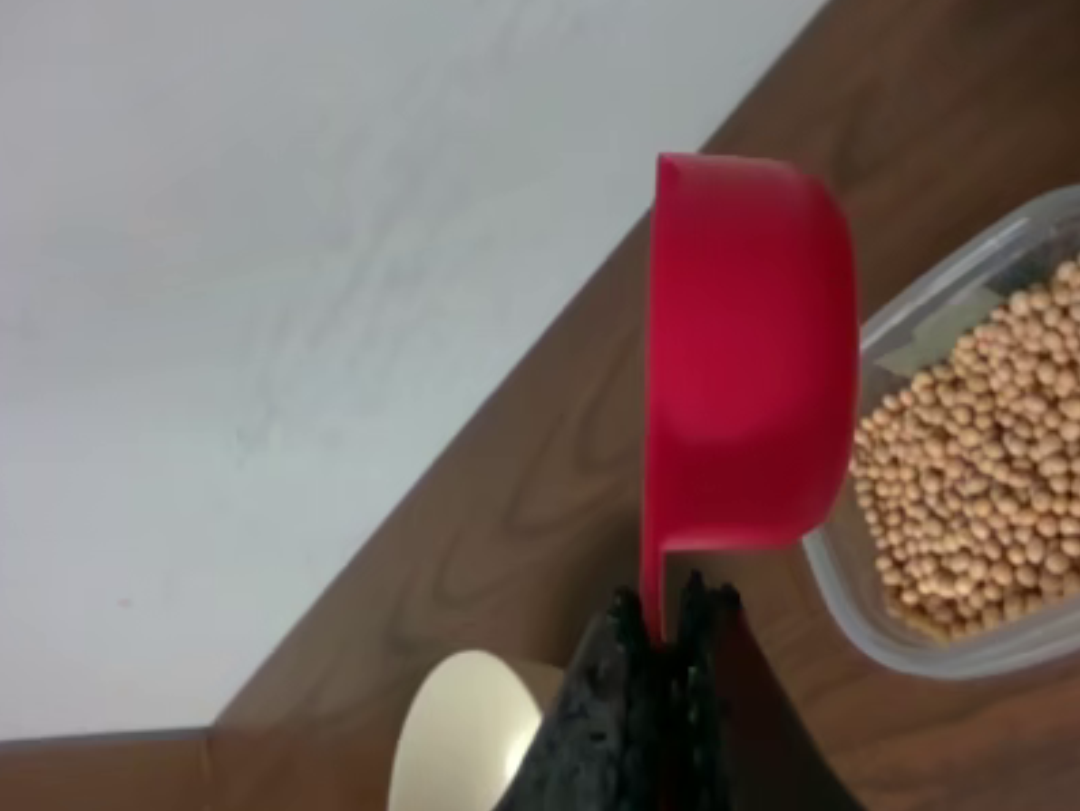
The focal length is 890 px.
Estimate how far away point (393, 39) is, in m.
0.414
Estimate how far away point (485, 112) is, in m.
0.460
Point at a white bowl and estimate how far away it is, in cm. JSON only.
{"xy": [482, 698], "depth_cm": 44.4}
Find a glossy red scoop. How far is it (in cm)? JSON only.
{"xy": [749, 363], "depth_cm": 9.2}
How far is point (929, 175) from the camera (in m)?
0.390
